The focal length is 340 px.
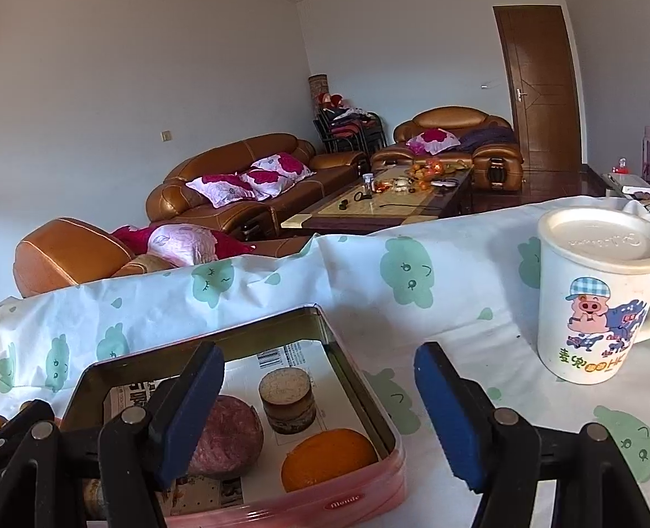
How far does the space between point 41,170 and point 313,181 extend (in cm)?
221.3

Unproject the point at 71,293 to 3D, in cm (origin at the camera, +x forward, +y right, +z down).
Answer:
(31.5, -29.4, 3.5)

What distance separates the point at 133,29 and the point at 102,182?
1403mm

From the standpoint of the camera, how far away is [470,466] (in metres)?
0.064

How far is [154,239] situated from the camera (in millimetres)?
1310

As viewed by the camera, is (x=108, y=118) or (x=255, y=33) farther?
(x=255, y=33)

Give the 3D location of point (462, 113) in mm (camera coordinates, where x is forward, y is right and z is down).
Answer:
(3341, 1558, -1681)

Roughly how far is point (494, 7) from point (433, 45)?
0.980 m

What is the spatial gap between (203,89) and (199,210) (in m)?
1.451

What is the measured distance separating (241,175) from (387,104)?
2.425 m

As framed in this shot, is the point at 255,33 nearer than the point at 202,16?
No

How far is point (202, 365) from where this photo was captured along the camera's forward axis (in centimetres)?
9.6

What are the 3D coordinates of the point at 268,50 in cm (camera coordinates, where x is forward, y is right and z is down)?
(351.9, -67.3, -260.7)

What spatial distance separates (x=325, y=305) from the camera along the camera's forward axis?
0.275 m

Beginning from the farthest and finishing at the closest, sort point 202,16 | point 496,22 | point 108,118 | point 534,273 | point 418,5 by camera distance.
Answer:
point 418,5, point 496,22, point 202,16, point 108,118, point 534,273

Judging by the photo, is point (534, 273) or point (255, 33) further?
point (255, 33)

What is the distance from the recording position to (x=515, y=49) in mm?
2981

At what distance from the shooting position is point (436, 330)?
0.259 meters

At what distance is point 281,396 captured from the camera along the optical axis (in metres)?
0.191

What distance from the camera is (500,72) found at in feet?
10.483

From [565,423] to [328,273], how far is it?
8.52 inches

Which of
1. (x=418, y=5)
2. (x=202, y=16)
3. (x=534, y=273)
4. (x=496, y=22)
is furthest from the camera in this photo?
(x=418, y=5)

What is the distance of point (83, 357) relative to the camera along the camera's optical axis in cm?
27.5
